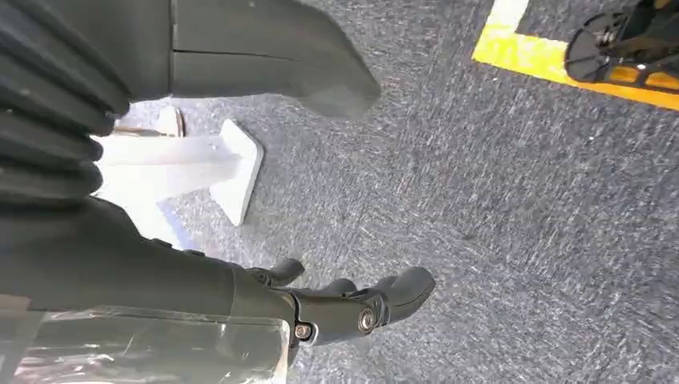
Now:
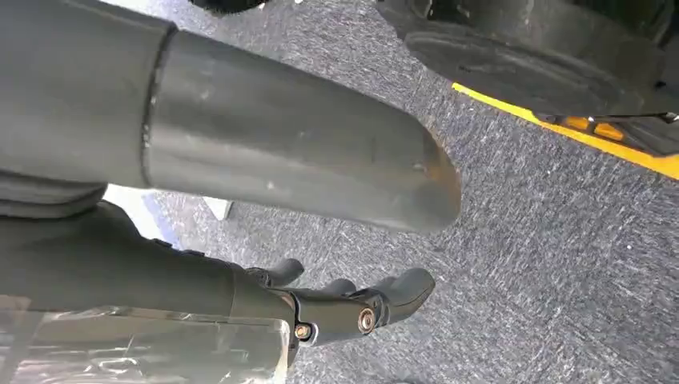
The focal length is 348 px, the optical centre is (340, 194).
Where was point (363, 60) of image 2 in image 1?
[373, 43]
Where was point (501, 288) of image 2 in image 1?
[544, 275]
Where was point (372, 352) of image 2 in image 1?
[401, 355]
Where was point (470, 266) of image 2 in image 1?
[505, 253]
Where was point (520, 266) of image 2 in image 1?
[565, 248]
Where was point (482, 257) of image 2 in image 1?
[519, 241]
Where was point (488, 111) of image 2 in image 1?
[515, 79]
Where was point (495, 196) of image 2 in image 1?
[529, 172]
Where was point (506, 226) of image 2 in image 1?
[545, 205]
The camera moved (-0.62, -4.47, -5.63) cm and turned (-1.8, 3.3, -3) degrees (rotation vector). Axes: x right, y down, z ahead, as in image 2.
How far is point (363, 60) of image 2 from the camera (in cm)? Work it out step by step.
In image 1: (373, 43)
Lens distortion: small
Corrected for the turn = (373, 43) rotated by (1.8, -3.3, 3) degrees = (361, 32)
Disparity in y = 32 - 60 = -28 px
Pixels from centre = 32 - 194 = -162 px
Depth = (focal length * move down - pixels from centre * move ahead) / disparity = (348 * (-4.47) - (-162) * (-5.63)) / (-28) = (-1555.56 - 912.06) / (-28) = -2467.62 / (-28) = 88.1 cm
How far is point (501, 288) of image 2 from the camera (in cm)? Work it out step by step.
In image 1: (544, 275)
Lens distortion: small
Corrected for the turn = (544, 275) rotated by (1.8, -3.3, 3) degrees = (513, 271)
Disparity in y = 271 - 288 = -17 px
Pixels from centre = 271 - 194 = 77 px
Depth = (focal length * move down - pixels from centre * move ahead) / disparity = (348 * (-4.47) - 77 * (-5.63)) / (-17) = (-1555.56 - (-433.51)) / (-17) = -1122.05 / (-17) = 66.0 cm
